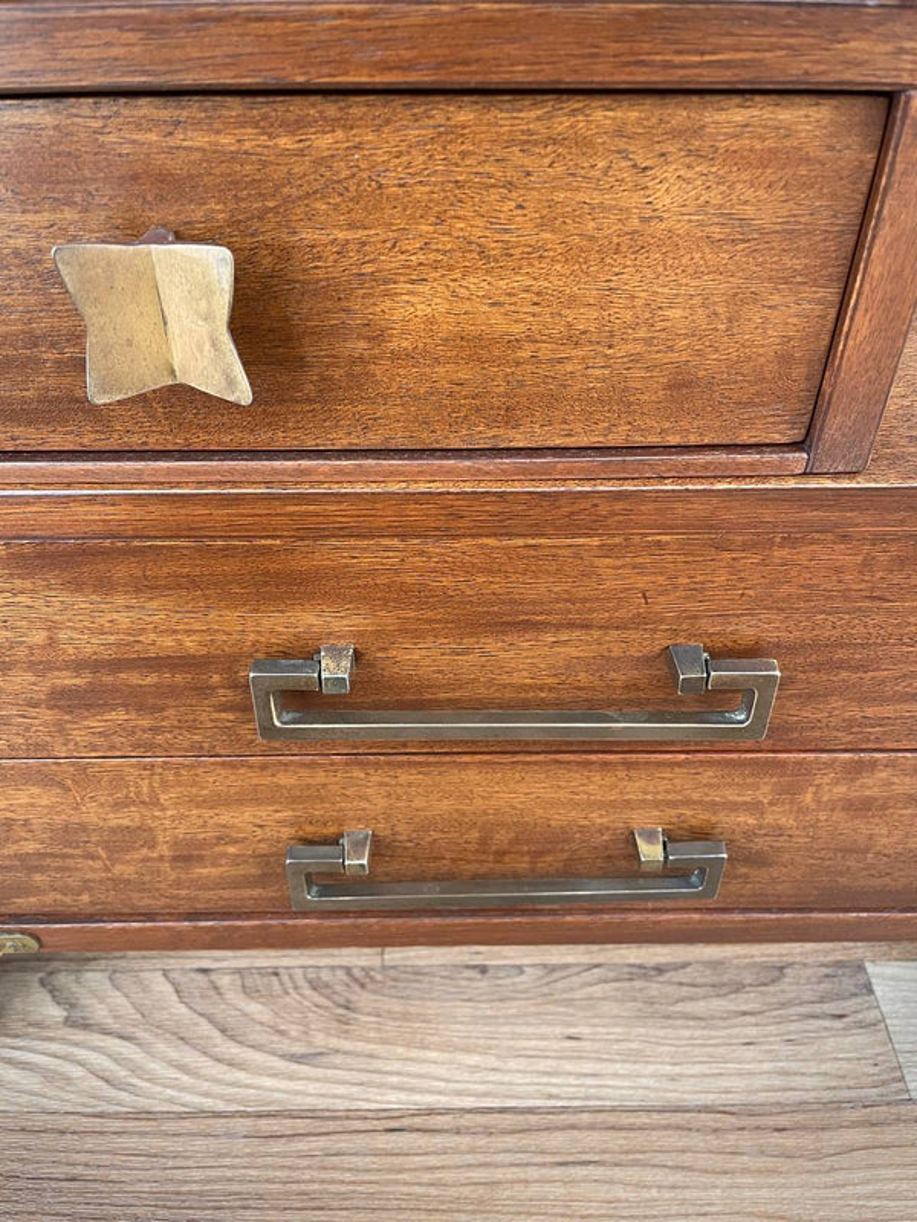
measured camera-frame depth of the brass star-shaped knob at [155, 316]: 0.404 meters
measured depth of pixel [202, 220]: 0.408 meters
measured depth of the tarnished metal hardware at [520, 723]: 0.486 meters
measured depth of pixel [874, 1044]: 0.580 meters
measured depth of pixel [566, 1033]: 0.583 meters
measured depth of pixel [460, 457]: 0.442 meters
